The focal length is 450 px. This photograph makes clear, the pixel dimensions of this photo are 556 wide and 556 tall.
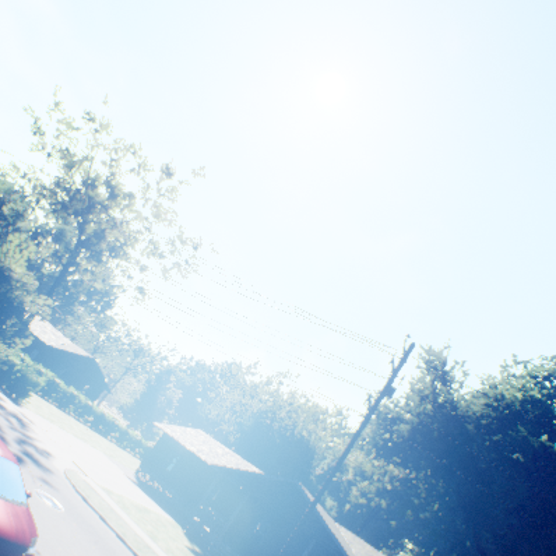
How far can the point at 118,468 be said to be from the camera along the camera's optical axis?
31665mm

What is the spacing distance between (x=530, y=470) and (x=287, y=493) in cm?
2617

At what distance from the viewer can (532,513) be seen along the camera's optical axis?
38.2 m

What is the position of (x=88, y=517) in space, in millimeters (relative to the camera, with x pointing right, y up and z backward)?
(-7006, -8904, -14749)

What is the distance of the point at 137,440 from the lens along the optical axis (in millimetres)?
53328

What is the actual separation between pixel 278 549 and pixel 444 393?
33.2 m

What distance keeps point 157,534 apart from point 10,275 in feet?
54.4

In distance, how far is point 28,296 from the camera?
1004 centimetres

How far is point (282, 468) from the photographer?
6485 centimetres

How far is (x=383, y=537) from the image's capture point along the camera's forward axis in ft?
222

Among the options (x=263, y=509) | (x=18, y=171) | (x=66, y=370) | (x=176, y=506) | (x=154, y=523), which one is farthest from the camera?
(x=66, y=370)

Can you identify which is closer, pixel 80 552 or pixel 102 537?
pixel 80 552

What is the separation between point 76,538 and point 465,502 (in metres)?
43.7

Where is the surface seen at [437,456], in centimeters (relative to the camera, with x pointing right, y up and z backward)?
(1708, -1965, -4847)

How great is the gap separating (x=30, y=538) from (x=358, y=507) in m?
67.8

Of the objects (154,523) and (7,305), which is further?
(154,523)

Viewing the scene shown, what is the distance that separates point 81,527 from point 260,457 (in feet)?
173

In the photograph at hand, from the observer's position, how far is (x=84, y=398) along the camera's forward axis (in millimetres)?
46296

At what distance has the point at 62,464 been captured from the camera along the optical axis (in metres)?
19.4

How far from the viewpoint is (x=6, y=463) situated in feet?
28.0

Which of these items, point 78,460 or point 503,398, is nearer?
point 78,460

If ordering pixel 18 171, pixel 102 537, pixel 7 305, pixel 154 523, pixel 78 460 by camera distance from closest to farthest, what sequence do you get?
pixel 7 305, pixel 102 537, pixel 154 523, pixel 78 460, pixel 18 171

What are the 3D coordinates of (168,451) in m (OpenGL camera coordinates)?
(-9.57, -15.25, -36.23)
